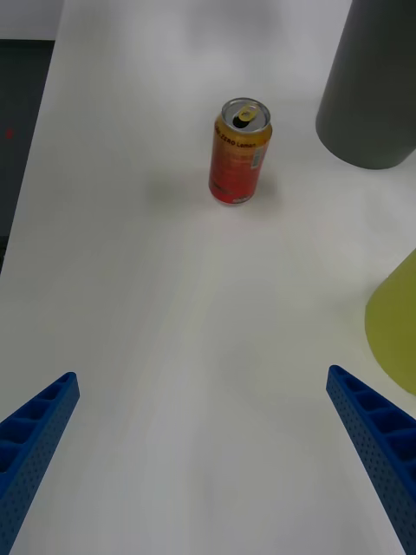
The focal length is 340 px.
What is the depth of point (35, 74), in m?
1.776
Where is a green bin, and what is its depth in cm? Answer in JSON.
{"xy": [393, 324], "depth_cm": 34.9}
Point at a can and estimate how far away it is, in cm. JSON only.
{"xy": [238, 151], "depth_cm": 37.4}
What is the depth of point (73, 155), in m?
0.471
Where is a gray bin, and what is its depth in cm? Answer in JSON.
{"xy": [373, 81], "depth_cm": 40.8}
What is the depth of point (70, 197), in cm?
44.2
